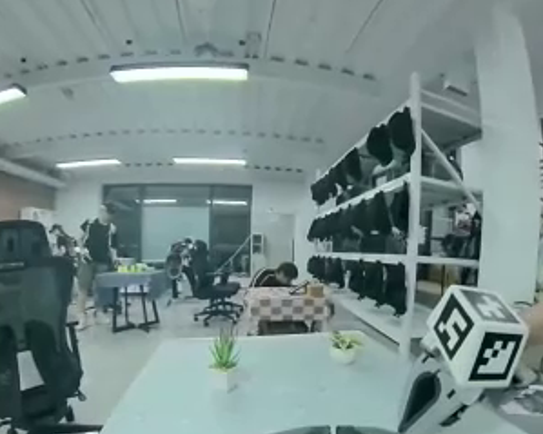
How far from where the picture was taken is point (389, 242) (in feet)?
7.002

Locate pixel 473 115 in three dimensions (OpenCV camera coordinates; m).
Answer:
(1.155, -0.684, 1.391)

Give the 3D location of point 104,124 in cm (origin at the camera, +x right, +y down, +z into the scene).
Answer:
(-267.0, -156.2, 430.5)

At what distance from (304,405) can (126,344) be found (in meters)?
3.201

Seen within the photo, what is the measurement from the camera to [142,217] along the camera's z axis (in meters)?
5.357

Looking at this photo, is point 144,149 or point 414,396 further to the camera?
point 144,149

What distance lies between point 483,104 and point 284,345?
1.729 metres

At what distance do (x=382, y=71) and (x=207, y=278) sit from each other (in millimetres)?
3545

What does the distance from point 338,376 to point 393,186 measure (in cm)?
124.3

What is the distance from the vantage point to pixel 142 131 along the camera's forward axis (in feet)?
15.394

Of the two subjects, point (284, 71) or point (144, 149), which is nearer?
point (284, 71)

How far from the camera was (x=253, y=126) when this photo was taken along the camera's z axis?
4518 millimetres

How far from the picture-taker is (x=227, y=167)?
538.9 cm

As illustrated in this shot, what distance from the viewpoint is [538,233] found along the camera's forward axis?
105.7 cm

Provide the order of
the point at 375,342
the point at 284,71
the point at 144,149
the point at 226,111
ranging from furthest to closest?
the point at 144,149, the point at 226,111, the point at 284,71, the point at 375,342

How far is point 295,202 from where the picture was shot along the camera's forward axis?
545.2cm

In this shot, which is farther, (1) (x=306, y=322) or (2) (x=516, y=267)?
(1) (x=306, y=322)

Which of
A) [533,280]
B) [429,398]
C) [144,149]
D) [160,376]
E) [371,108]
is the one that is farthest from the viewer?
[144,149]

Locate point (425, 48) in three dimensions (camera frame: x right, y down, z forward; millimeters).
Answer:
(1338, -1681, 2255)

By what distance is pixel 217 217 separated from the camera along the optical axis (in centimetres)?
534.8

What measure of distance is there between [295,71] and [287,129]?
174.8cm

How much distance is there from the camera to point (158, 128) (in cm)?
461.9

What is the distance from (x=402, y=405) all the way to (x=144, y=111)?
4672 millimetres
